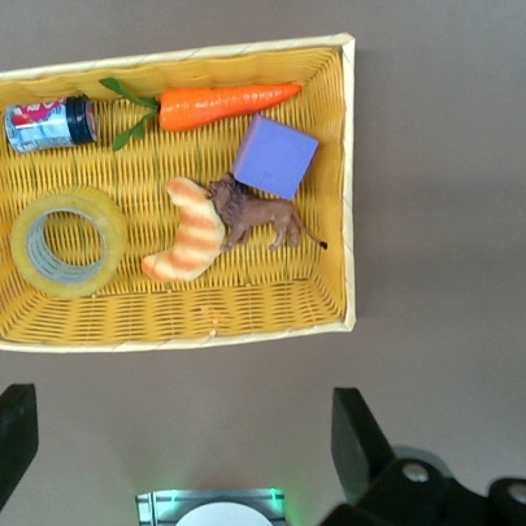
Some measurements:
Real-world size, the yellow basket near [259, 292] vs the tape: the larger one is the yellow basket.
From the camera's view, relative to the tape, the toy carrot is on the right.
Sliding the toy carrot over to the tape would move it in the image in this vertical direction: down.
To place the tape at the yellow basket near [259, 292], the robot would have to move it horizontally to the right in the image.
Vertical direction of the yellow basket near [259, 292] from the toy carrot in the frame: down
